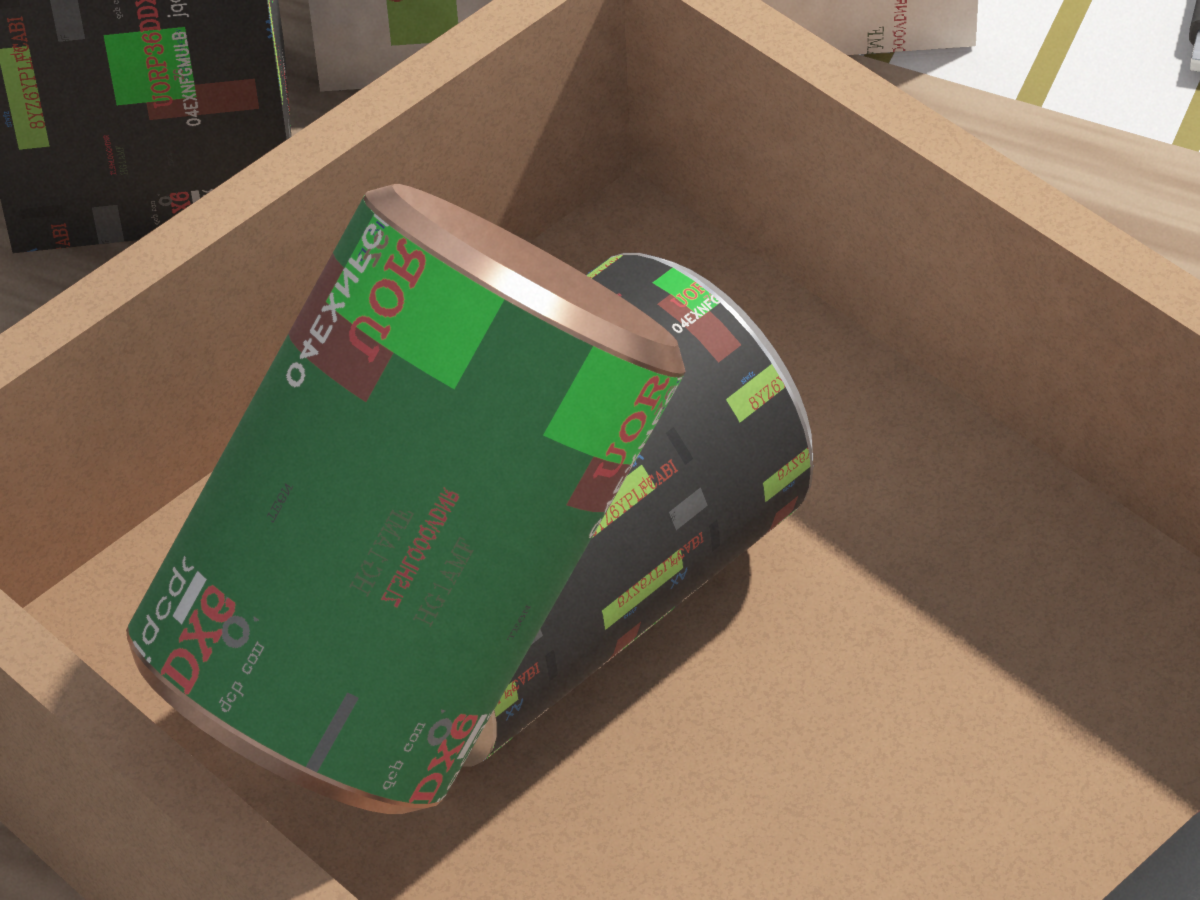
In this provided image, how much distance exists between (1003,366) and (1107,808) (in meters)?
0.120

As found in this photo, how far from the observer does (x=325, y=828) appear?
2.715 ft

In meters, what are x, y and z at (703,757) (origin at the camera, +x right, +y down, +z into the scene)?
(0.024, 0.070, 0.837)

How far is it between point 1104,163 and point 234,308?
242 mm

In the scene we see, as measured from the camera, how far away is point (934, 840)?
81.9cm

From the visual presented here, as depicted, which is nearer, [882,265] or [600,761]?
[600,761]

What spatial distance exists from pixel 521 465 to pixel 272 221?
0.174 m

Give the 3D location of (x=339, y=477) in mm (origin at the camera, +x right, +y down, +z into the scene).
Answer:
(-51, 5, 710)

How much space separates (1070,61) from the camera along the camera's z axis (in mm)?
989

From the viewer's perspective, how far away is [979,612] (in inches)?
33.91

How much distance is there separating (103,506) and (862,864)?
0.666 ft

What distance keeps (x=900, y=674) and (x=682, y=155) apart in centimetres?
16.4

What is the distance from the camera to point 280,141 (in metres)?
0.935

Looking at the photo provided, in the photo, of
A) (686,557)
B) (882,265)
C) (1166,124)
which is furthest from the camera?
(1166,124)

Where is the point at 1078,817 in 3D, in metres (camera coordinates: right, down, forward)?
(0.108, 0.083, 0.822)

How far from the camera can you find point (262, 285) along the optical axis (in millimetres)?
873

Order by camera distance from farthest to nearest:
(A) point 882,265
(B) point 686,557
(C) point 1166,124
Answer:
(C) point 1166,124 > (A) point 882,265 > (B) point 686,557

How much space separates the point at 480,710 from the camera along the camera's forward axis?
73.6 centimetres

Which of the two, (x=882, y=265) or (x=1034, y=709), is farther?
(x=882, y=265)

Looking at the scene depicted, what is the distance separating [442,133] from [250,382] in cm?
7.7

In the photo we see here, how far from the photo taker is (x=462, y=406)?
0.705 meters

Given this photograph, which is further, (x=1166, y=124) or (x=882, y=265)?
(x=1166, y=124)

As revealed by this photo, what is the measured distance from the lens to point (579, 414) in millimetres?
712
